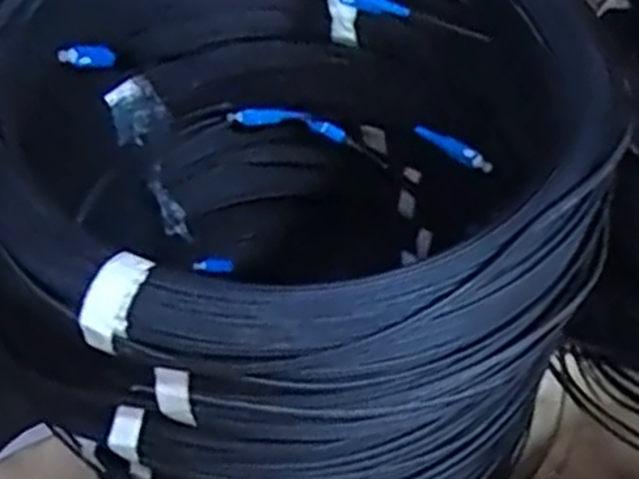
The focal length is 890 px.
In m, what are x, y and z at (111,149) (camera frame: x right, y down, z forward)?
(-0.129, -0.055, 0.563)

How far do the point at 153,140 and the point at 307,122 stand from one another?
0.10 meters

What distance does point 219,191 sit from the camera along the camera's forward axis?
0.66 meters

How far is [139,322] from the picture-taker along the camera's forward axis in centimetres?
33.3

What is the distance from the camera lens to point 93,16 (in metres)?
0.50

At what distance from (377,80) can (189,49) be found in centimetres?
12.4

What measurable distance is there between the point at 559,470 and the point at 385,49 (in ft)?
1.10

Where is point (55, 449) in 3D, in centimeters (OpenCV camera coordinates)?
(-19.7, 15.8, 66.1)

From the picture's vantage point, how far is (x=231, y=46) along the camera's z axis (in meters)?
0.56

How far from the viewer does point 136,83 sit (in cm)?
54.8

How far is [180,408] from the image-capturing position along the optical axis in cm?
37.0

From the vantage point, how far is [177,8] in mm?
527

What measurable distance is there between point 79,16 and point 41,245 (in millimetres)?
193

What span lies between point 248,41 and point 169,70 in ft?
0.17

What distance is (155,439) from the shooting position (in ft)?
1.32

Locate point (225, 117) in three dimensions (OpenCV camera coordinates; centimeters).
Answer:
(-6.2, -8.1, 60.0)

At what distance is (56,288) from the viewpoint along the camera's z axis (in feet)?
1.12
